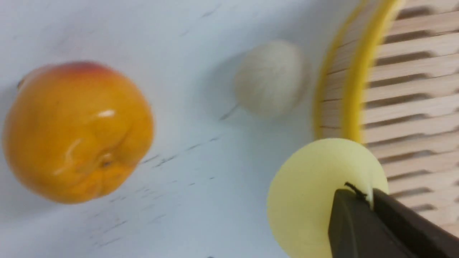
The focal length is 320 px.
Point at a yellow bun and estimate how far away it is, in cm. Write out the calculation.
Position in the image: (334, 162)
Edges: (279, 243), (363, 146)
Size in pixels = sqrt((363 - 279)^2 + (243 - 146)^2) = 128 px
Real size: about 4.5 cm
Distance from the camera = focal length * real size / size in pixels = 320 * 4.5 / 128 = 11.2 cm
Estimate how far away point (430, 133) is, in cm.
23.0
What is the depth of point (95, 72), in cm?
18.3
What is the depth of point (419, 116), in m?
0.23
